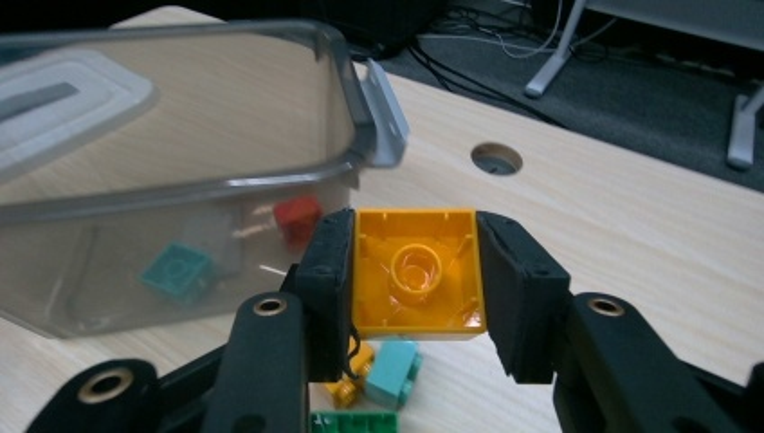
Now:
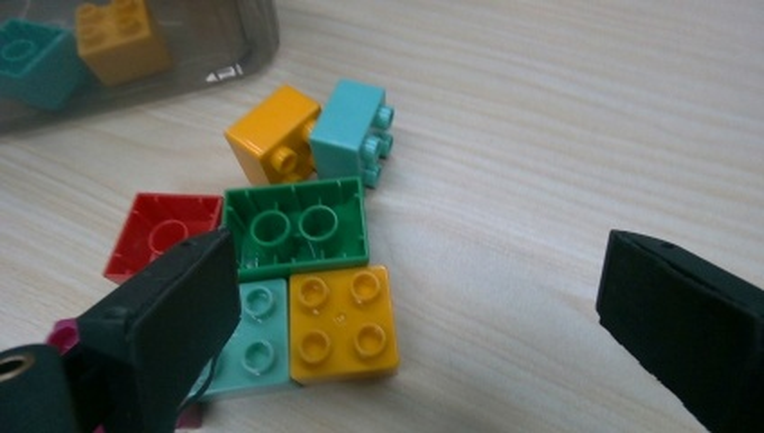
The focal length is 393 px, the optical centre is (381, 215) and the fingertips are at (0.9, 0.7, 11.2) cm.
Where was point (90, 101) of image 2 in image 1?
[208, 303]
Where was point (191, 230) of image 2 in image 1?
out of view
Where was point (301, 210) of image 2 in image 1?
[353, 425]
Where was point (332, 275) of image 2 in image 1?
out of view
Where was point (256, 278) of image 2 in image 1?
out of view
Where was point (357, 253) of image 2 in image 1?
out of view
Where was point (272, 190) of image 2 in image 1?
[337, 414]
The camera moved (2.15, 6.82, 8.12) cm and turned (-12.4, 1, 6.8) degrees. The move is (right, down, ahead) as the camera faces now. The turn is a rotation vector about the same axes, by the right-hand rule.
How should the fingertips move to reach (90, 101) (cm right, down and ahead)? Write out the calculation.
Same point in image 1: (208, 303)
Lens distortion: small
With the camera's turn undone = (208, 303) rotated by (12.4, -1, -6.8) degrees = (211, 237)
Shift in y = 237 - 101 = 136 px
Pixels from centre = 237 - 215 = 22 px
Depth = (focal length × move down - pixels from centre × move ahead) / shift = (393 × 6.82 - 22 × 8.12) / 136 = (2680.26 - 178.64) / 136 = 2501.62 / 136 = 18.4 cm
Right of the camera ≈ -13.8 cm
Down from the camera ≈ -5.4 cm
Offset = (right, down, depth) - fingertips = (-13.8, -5.4, 18.4) - (0.9, 0.7, 11.2) = (-14.7, -6.1, 7.2) cm
Between the fingers? no
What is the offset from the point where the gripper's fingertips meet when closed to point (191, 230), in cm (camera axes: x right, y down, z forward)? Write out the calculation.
Same point in image 1: out of view, so can't triangulate
Depth ≈ 13.9 cm
Right of the camera = (x - centre x) × depth / focal length = (191 - 381) × 13.9 / 393 = -6.7 cm
Down from the camera = (y - centre y) × depth / focal length = (230 - 215) × 13.9 / 393 = 0.5 cm
Offset = (right, down, depth) - fingertips = (-6.7, 0.5, 13.9) - (0.9, 0.7, 11.2) = (-7.6, -0.2, 2.7) cm
Between the fingers? no
